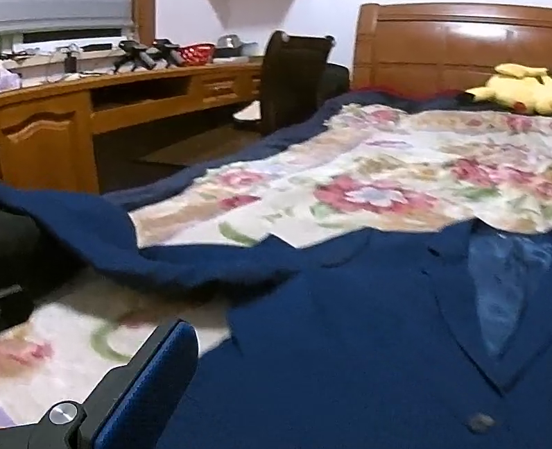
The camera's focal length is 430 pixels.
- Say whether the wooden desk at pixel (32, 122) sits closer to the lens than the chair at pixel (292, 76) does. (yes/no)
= Yes.
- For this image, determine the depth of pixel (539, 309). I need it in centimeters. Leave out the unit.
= 34.9
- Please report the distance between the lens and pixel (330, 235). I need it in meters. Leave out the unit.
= 0.588
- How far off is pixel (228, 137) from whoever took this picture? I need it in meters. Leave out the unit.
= 1.688
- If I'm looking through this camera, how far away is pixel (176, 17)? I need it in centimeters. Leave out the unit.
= 198.7
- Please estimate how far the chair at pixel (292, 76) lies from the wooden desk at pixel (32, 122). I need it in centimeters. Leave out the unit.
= 88.3
